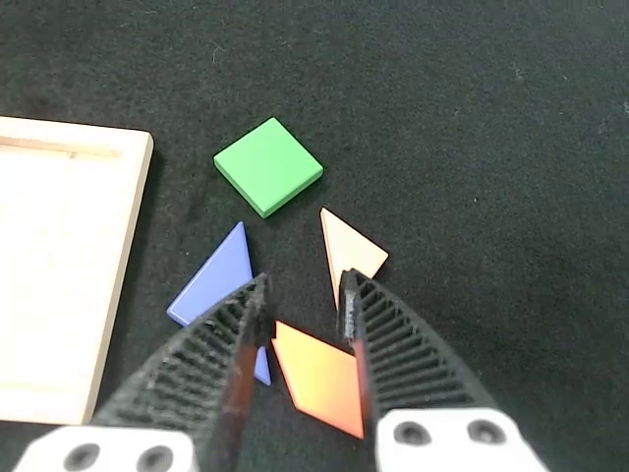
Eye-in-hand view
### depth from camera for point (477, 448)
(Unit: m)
About 0.074 meters.

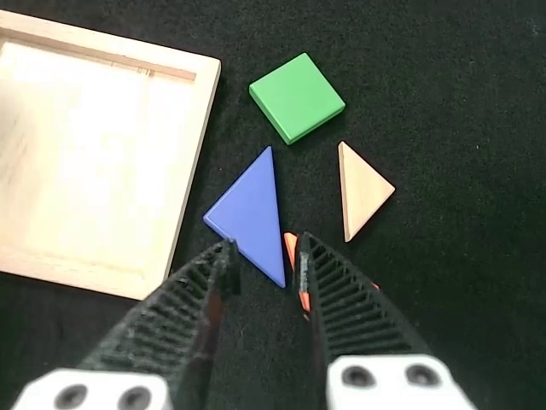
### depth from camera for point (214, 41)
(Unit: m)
About 0.206 meters.

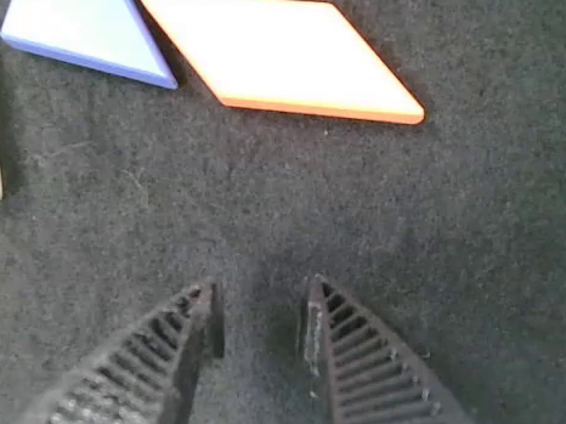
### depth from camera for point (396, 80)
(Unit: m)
About 0.133 meters.

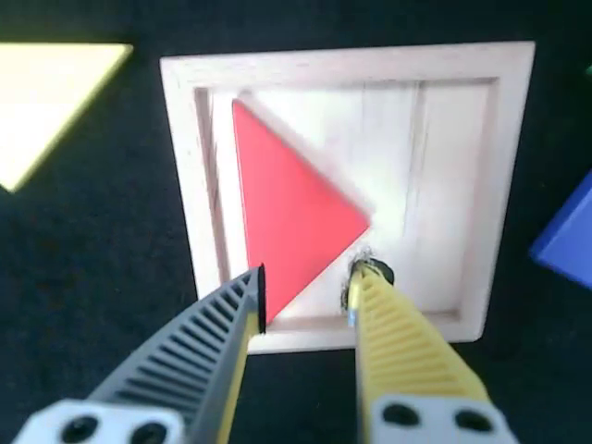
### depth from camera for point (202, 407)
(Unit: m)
About 0.077 meters.

